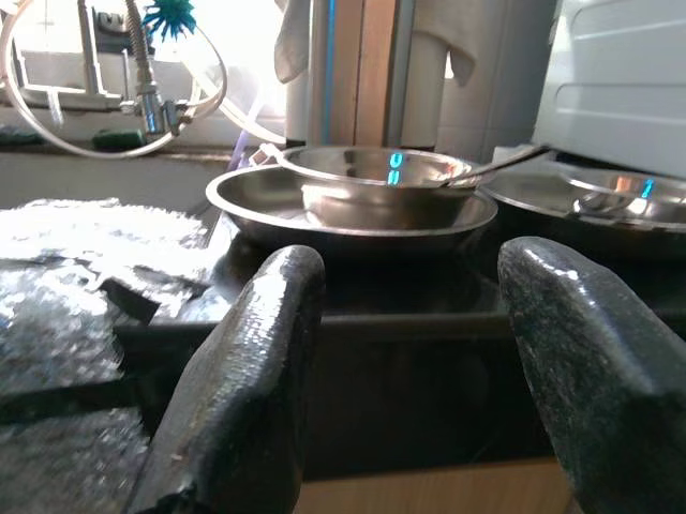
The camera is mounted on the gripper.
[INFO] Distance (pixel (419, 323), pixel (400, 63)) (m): 0.327
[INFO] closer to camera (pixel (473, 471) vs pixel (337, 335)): pixel (337, 335)
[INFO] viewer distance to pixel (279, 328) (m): 0.064
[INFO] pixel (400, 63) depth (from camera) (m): 0.438
